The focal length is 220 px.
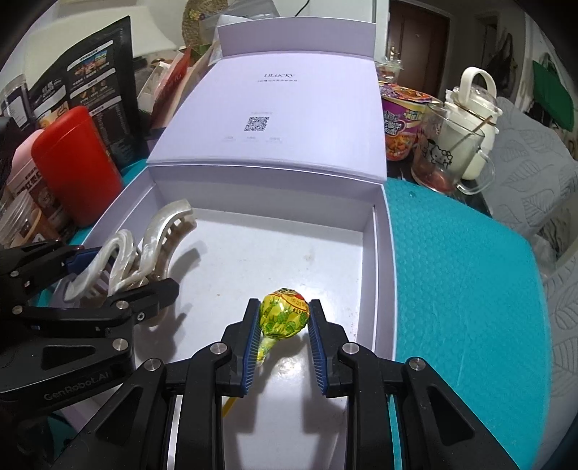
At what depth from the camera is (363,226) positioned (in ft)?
0.602

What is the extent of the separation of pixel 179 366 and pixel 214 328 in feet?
0.254

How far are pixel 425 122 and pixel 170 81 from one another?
348 mm

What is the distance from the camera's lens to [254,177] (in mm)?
172

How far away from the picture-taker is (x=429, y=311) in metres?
0.144

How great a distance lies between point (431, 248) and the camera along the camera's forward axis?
0.578 feet

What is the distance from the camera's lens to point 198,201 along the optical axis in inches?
8.17

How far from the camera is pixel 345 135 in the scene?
161 millimetres

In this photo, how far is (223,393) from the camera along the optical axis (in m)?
0.063

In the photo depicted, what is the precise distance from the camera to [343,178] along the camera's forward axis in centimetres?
15.3

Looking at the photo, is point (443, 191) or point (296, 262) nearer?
point (296, 262)

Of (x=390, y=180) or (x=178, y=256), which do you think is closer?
(x=178, y=256)

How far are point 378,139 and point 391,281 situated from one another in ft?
0.394

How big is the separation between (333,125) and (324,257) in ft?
0.364

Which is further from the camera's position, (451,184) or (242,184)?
(451,184)

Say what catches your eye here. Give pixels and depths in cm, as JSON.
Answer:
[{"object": "box", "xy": [383, 271], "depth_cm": 12.0}, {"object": "lollipop", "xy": [285, 316], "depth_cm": 10.2}, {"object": "teal mat", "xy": [470, 289], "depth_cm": 14.7}, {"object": "noodle cup", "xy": [401, 119], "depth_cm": 23.2}, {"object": "clip", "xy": [159, 231], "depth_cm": 13.3}]

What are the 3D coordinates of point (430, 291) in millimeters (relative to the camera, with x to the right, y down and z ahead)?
(122, 37, 153)

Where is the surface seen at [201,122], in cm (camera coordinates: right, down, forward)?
(-8.3, -12.4, 18.7)
